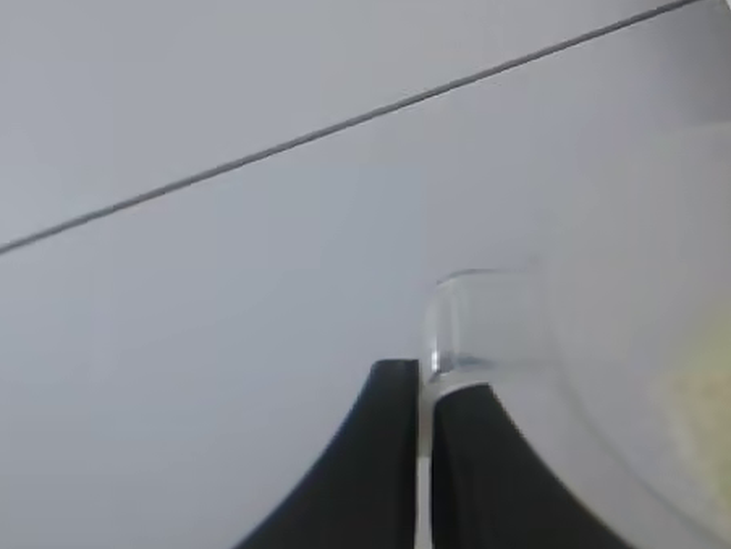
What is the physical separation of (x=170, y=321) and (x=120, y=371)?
0.141ft

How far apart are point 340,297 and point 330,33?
6.81 inches

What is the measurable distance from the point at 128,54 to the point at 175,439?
24.7 centimetres

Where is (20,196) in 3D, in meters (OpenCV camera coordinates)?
(-0.216, -0.050, 0.545)

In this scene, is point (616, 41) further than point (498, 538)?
Yes

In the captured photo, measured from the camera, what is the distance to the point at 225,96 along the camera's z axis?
544 millimetres

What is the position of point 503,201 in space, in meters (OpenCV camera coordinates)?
(0.091, -0.048, 0.546)

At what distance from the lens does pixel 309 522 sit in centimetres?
7.9

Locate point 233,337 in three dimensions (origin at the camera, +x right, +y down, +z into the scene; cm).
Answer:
(-8.3, 4.0, 54.5)

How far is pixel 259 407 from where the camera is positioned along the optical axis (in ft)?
1.788

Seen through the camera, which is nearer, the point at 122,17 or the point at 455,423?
the point at 455,423

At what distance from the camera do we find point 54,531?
542 mm

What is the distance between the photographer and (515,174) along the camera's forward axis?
1.793 feet

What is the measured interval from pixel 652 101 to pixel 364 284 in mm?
230

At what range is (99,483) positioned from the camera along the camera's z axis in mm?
543

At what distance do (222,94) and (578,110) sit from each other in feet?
0.771

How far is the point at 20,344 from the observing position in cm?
54.6

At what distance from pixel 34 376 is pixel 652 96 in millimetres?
438

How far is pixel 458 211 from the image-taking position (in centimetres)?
54.5

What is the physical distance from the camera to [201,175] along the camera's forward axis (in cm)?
54.5

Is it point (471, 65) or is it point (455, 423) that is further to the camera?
point (471, 65)
